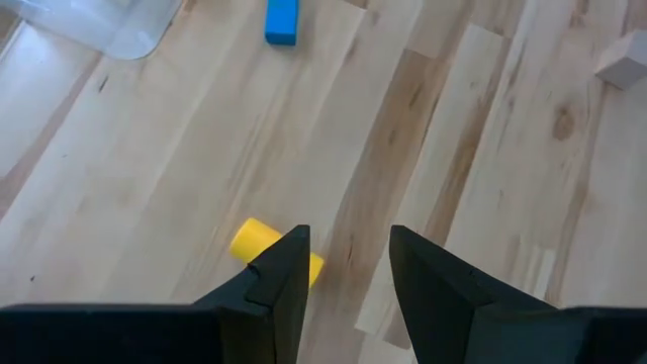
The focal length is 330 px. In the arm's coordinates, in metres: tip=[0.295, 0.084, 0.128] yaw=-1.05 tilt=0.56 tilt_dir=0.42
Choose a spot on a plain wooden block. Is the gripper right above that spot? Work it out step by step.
Plain wooden block: pixel (621, 70)
Where the gripper would land: (328, 248)
Gap right in the picture: about 0.252 m
Gap up in the picture: about 0.147 m
Picture right, in the arm's axes = (cos(yaw), sin(yaw)) = (cos(-1.05), sin(-1.05)) = (0.498, -0.867)
Picture up, in the arm's axes = (-sin(yaw), cos(yaw)) = (0.867, 0.498)
Move = gap right * picture right + gap up * picture up = 0.252 * (0.498, -0.867) + 0.147 * (0.867, 0.498) = (0.253, -0.145) m
Goal = tip + move = (0.295, 0.084) + (0.253, -0.145) = (0.548, -0.061) m
Distance to move = sqrt(0.253^2 + (-0.145)^2) = 0.292 m
Lined up (within 0.02 m)? 0.292 >= 0.02, so no
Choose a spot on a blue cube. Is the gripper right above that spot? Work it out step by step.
Blue cube: pixel (281, 19)
Where the gripper would land: (328, 248)
Gap right in the picture: about -0.038 m
Gap up in the picture: about 0.182 m
Picture right, in the arm's axes = (cos(yaw), sin(yaw)) = (cos(-1.05), sin(-1.05)) = (0.498, -0.867)
Picture up, in the arm's axes = (-sin(yaw), cos(yaw)) = (0.867, 0.498)
Move = gap right * picture right + gap up * picture up = -0.038 * (0.498, -0.867) + 0.182 * (0.867, 0.498) = (0.139, 0.124) m
Goal = tip + move = (0.295, 0.084) + (0.139, 0.124) = (0.434, 0.208) m
Distance to move = sqrt(0.139^2 + 0.124^2) = 0.186 m
Lined up (within 0.02 m)? 0.186 >= 0.02, so no
